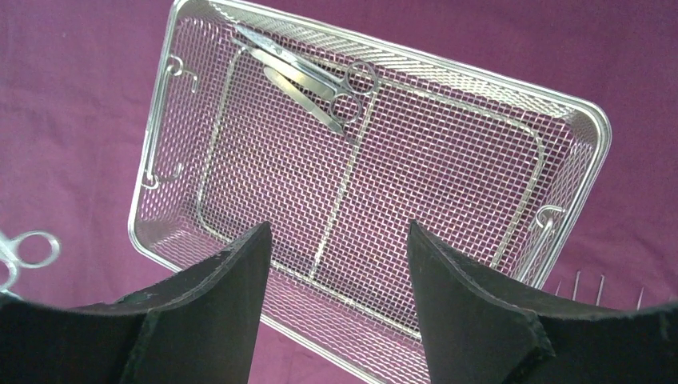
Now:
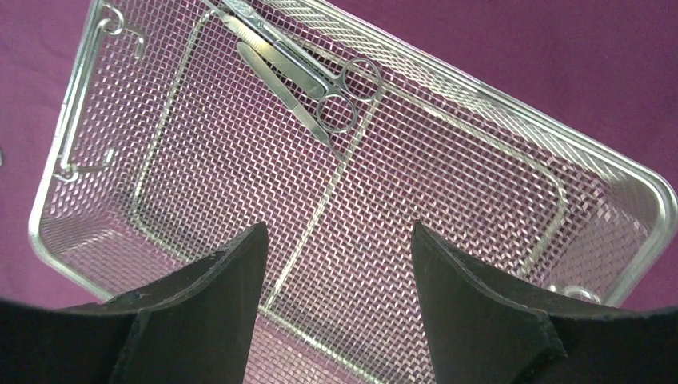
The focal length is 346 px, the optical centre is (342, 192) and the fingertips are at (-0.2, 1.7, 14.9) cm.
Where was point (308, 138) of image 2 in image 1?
[326, 132]
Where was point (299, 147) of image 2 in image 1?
[320, 140]
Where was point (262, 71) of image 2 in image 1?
[285, 86]
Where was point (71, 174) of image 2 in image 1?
[154, 182]
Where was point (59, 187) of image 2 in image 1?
[145, 195]
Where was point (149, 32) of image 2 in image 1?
[199, 71]
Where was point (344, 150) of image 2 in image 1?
[356, 136]
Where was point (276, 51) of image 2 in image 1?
[293, 69]
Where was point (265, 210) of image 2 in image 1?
[300, 195]
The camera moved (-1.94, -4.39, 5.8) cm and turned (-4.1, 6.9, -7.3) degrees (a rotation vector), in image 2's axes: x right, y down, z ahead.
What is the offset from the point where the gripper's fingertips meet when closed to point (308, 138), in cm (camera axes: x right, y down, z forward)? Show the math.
In image 1: (326, 132)
Lens distortion: small
Corrected for the turn = (326, 132) rotated by (4.1, -6.9, 7.3) degrees = (293, 101)
Shift in y = 101 - 138 = -37 px
Pixels from centre = 101 - 192 = -91 px
Depth = (focal length × move down - pixels from centre × move ahead) / shift = (346 × (-4.39) - (-91) × 5.8) / (-37) = (-1518.94 - (-527.8)) / (-37) = -991.14 / (-37) = 26.8 cm
Right of the camera = (x - centre x) × depth / focal length = (308 - 342) × 26.8 / 346 = -2.6 cm
Down from the camera = (y - centre y) × depth / focal length = (138 - 192) × 26.8 / 346 = -4.2 cm
Offset = (right, down, depth) - fingertips = (-2.6, -4.2, 26.8) - (-0.2, 1.7, 14.9) = (-2.4, -5.9, 11.9) cm
Would closing now pinch that exact spot? no
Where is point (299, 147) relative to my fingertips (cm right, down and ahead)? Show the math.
In image 1: (320, 140)
Lens distortion: small
Corrected for the turn = (320, 140) rotated by (4.1, -6.9, 7.3) degrees = (286, 108)
Shift in y = 108 - 147 = -39 px
Pixels from centre = 108 - 192 = -84 px
Depth = (focal length × move down - pixels from centre × move ahead) / shift = (346 × (-4.39) - (-84) × 5.8) / (-39) = (-1518.94 - (-487.2)) / (-39) = -1031.74 / (-39) = 26.5 cm
Right of the camera = (x - centre x) × depth / focal length = (299 - 342) × 26.5 / 346 = -3.3 cm
Down from the camera = (y - centre y) × depth / focal length = (147 - 192) × 26.5 / 346 = -3.4 cm
Offset = (right, down, depth) - fingertips = (-3.3, -3.4, 26.5) - (-0.2, 1.7, 14.9) = (-3.1, -5.1, 11.6) cm
Would closing now pinch that exact spot? no
